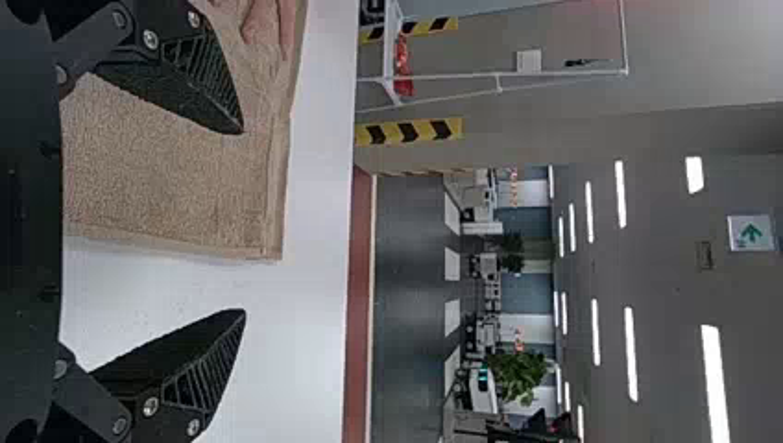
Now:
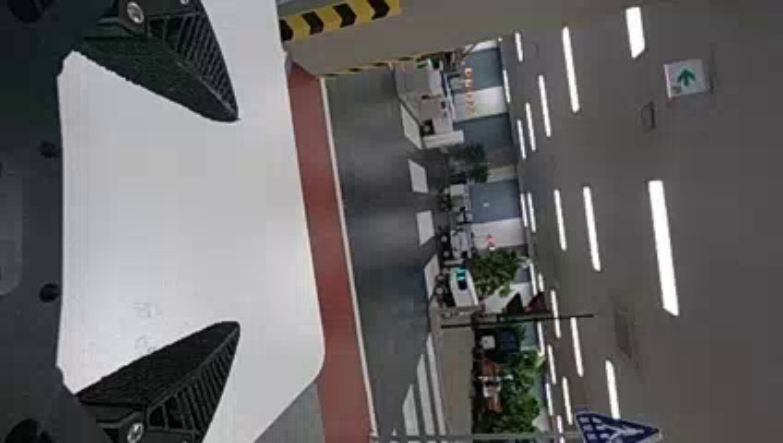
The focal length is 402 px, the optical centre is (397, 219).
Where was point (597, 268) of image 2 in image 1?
[634, 398]
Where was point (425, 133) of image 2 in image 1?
[465, 220]
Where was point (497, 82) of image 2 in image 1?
[542, 175]
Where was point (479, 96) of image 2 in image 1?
[522, 187]
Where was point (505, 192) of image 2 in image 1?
[537, 286]
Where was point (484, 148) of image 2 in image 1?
[522, 238]
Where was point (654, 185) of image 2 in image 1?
[709, 332]
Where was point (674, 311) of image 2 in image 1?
out of view
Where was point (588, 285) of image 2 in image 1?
[621, 414]
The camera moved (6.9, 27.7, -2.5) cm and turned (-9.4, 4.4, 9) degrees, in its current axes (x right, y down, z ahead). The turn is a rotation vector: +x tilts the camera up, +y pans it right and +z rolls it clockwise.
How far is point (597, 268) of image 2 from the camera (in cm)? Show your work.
Match in image 1: (634, 398)
Lens distortion: small
Without the rotation = (634, 398) rotated by (9.4, -4.4, -9) degrees = (602, 286)
Parallax in y = 286 - 268 = 18 px
Pixels from centre = 286 - 219 = 67 px
Depth = (focal length * move down - pixels from centre * move ahead) / parallax = (402 * 27.7 - 67 * (-2.5)) / 18 = (11135.4 - (-167.5)) / 18 = 11302.9 / 18 = 627.9 cm
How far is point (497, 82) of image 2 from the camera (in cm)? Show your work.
Match in image 1: (542, 175)
Lens distortion: small
Without the rotation = (542, 175) rotated by (9.4, -4.4, -9) degrees = (499, 88)
Parallax in y = 88 - 82 = 6 px, too small to triangulate
Estimated depth: about 1154.0 cm
